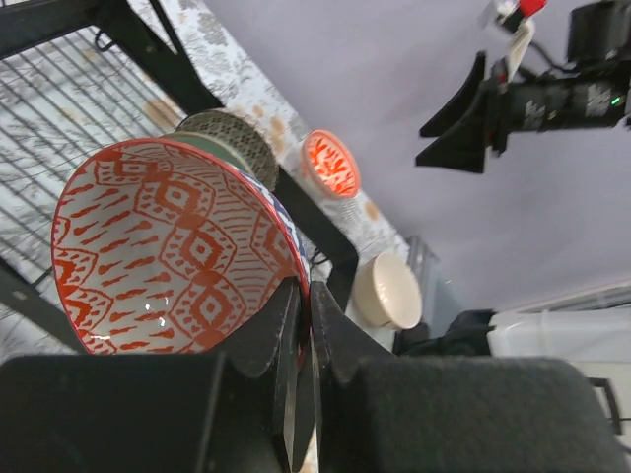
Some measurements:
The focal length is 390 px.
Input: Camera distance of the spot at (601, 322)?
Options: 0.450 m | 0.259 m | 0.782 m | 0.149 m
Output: 0.450 m
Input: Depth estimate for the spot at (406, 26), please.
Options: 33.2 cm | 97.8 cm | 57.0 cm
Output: 57.0 cm
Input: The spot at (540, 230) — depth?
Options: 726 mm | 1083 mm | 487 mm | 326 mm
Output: 726 mm
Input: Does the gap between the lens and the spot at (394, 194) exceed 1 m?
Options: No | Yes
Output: No
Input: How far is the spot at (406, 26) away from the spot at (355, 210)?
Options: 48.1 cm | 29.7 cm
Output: 29.7 cm
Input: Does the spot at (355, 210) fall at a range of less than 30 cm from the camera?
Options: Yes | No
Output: No
